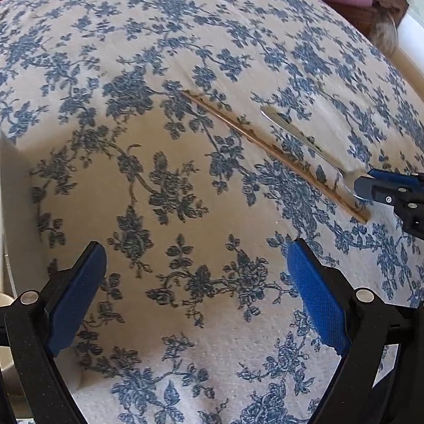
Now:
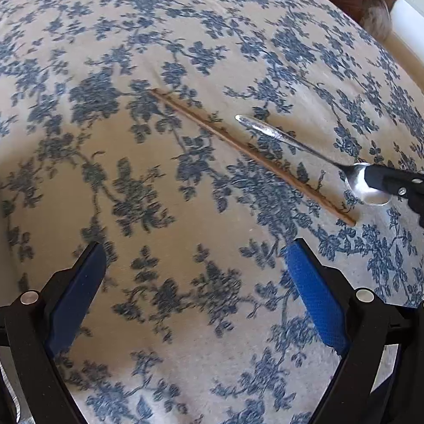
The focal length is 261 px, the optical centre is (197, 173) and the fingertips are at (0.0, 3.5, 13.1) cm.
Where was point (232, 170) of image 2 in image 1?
[260, 168]
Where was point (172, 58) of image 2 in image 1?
[201, 63]
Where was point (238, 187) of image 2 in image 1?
[265, 184]
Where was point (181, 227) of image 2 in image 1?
[214, 217]
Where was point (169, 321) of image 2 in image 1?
[201, 306]
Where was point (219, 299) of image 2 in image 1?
[248, 285]
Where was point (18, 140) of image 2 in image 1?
[49, 129]
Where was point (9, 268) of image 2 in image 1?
[37, 253]
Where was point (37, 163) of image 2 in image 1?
[70, 153]
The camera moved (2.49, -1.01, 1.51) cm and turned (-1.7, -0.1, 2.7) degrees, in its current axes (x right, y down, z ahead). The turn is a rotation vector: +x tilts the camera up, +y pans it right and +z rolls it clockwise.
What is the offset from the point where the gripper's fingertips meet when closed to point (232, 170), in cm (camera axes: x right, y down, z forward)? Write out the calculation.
Match in image 1: (260, 168)
Lens distortion: small
With the camera's turn undone = (260, 168) rotated by (1.7, 0.1, -2.7) degrees = (260, 157)
Disparity in x = 260 - 232 = 28 px
Pixels from centre = 260 - 197 = 63 px
Depth = (focal length · move right - pixels from centre · move ahead) / disparity = (261 · 2.49 - 63 · 1.51) / 28 = (649.89 - 95.13) / 28 = 554.76 / 28 = 19.8 cm
Right of the camera = (x - centre x) · depth / focal length = (232 - 197) · 19.8 / 261 = 2.7 cm
Down from the camera = (y - centre y) · depth / focal length = (170 - 173) · 19.8 / 261 = -0.2 cm
Offset = (right, down, depth) - fingertips = (2.7, -0.2, 19.8) - (0.0, 3.5, 13.1) = (2.7, -3.7, 6.7) cm
Is that point where the fingertips would close? no
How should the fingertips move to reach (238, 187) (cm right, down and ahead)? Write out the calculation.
Match in image 1: (265, 184)
Lens distortion: small
With the camera's turn undone = (265, 184) rotated by (1.7, 0.1, -2.7) degrees = (266, 173)
Disparity in x = 266 - 238 = 28 px
Pixels from centre = 266 - 197 = 69 px
Depth = (focal length · move right - pixels from centre · move ahead) / disparity = (261 · 2.49 - 69 · 1.51) / 28 = (649.89 - 104.19) / 28 = 545.7 / 28 = 19.5 cm
Right of the camera = (x - centre x) · depth / focal length = (238 - 197) · 19.5 / 261 = 3.1 cm
Down from the camera = (y - centre y) · depth / focal length = (187 - 173) · 19.5 / 261 = 1.0 cm
Offset = (right, down, depth) - fingertips = (3.1, 1.0, 19.5) - (0.0, 3.5, 13.1) = (3.1, -2.5, 6.4) cm
Is that point where the fingertips would close? no
